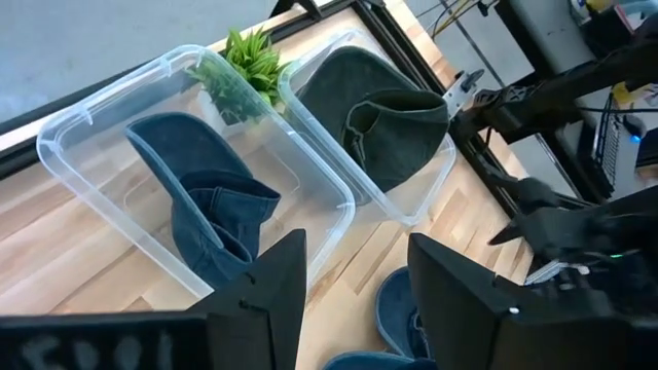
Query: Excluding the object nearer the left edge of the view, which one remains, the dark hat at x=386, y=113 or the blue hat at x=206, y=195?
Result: the dark hat
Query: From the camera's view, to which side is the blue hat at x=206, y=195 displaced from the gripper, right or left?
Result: left
